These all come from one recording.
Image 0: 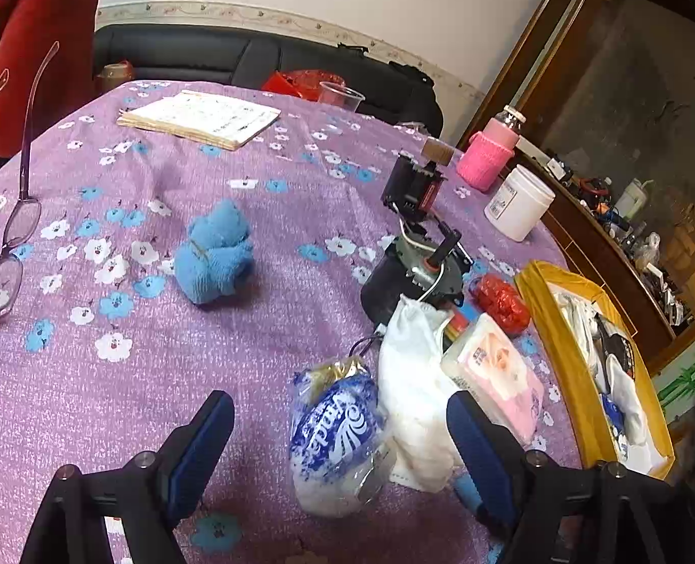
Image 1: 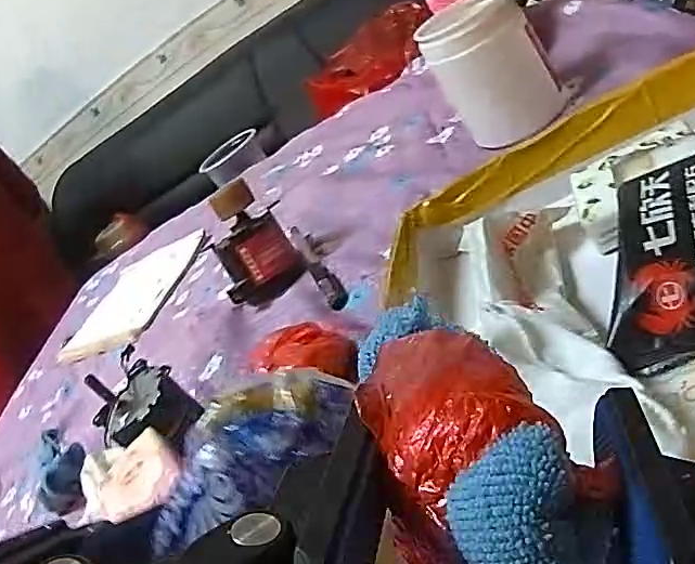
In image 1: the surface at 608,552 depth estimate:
0.090 m.
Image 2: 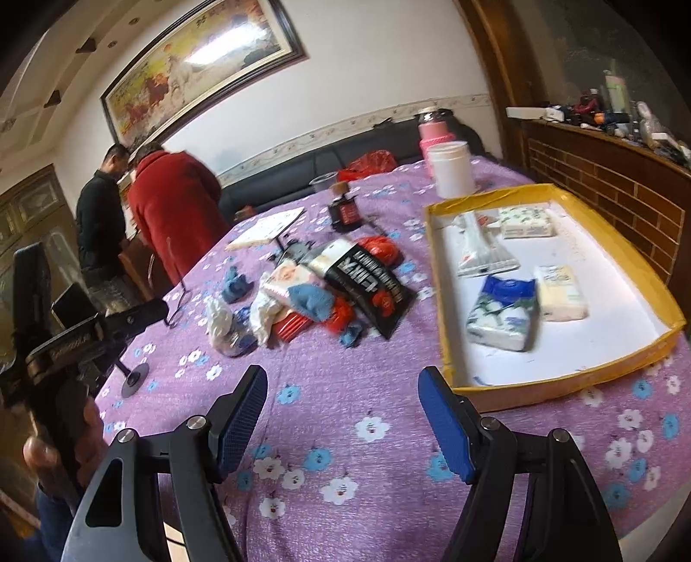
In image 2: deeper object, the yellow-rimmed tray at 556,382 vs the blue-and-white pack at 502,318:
The blue-and-white pack.
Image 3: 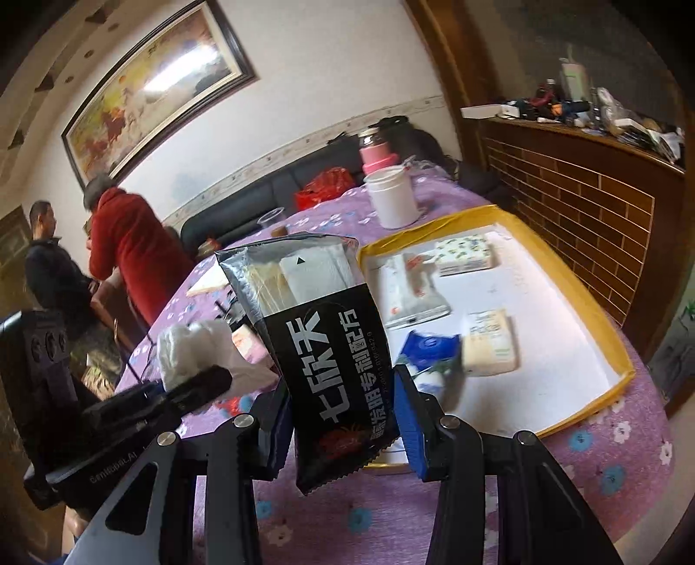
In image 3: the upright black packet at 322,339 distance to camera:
0.107 m.
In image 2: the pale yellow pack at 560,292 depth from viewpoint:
0.183 m.
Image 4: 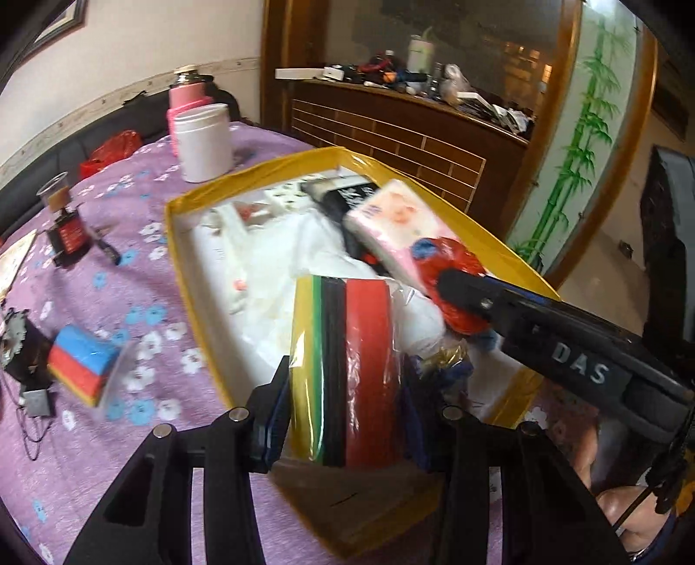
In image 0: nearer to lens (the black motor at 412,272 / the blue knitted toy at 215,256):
The blue knitted toy.
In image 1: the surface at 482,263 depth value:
0.319 m.
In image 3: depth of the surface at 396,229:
0.499 m.
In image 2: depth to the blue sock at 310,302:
0.262 m.
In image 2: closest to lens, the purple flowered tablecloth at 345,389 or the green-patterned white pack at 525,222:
The purple flowered tablecloth.
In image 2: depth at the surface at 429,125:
0.505 m.
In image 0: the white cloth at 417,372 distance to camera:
0.154 m.
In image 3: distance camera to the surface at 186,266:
1.138 m.
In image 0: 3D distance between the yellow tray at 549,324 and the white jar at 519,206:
0.218 m.
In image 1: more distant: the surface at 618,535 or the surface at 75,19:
The surface at 75,19.
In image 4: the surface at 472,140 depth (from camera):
0.646 m.
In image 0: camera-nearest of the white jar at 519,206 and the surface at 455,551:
The surface at 455,551.
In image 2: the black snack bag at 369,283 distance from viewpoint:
0.265 m.
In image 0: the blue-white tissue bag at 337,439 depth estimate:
0.124 m.
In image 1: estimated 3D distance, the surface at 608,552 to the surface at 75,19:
2.169 m.
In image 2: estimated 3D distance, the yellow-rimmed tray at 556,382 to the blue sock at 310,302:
0.224 m.
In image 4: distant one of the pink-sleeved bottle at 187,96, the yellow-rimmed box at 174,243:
The pink-sleeved bottle.
